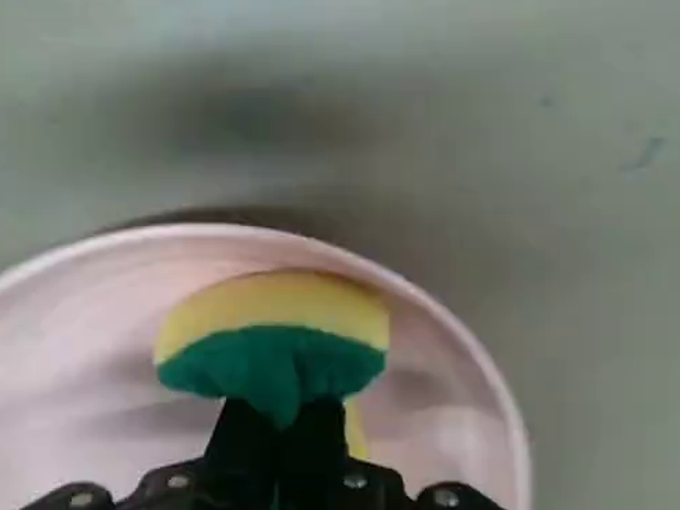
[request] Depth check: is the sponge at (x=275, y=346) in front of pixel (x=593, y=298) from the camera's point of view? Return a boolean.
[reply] True
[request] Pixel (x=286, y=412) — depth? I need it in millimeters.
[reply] 134 millimeters.
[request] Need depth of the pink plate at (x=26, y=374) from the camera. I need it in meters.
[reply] 0.161 meters.
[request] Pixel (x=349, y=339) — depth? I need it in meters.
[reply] 0.148 meters.
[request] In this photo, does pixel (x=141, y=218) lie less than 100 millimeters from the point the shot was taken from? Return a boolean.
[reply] False
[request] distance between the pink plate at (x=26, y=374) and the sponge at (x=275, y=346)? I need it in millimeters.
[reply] 83 millimeters.
